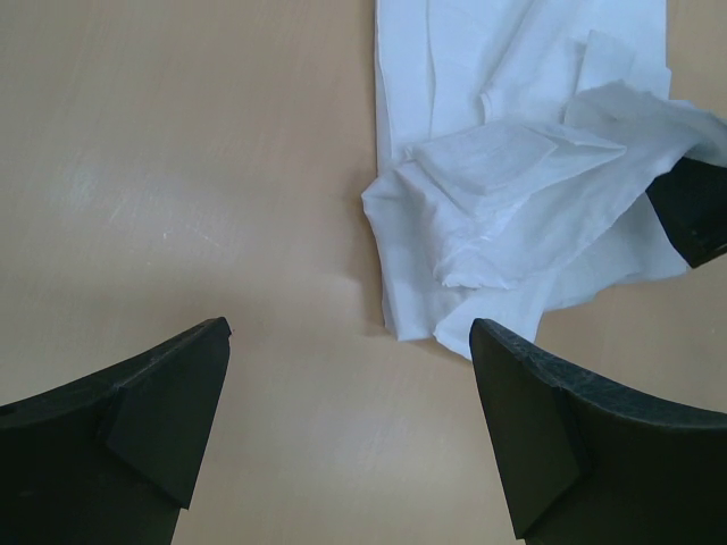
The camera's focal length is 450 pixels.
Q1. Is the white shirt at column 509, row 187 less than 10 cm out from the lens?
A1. No

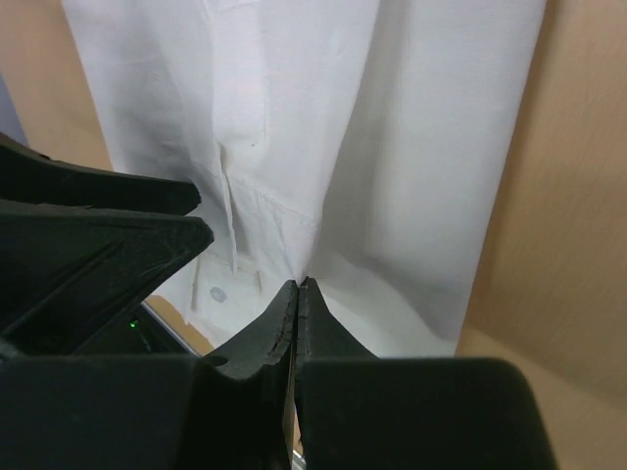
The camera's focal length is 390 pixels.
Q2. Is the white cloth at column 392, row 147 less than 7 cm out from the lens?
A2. No

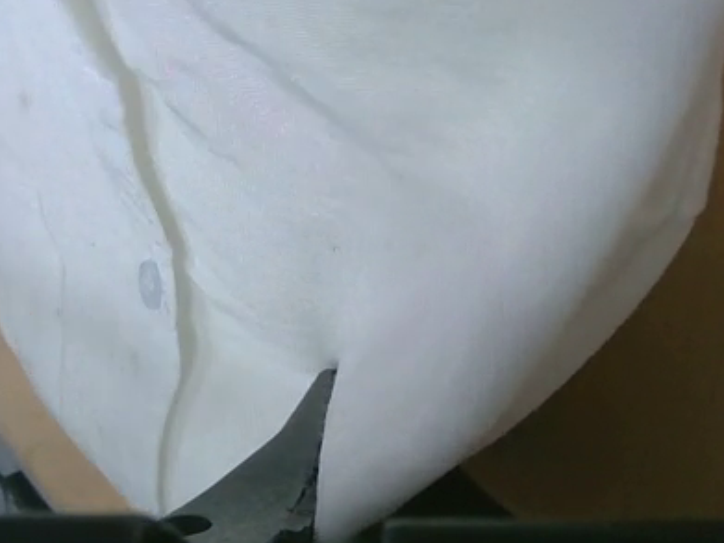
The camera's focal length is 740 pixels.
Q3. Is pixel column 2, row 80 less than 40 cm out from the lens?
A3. Yes

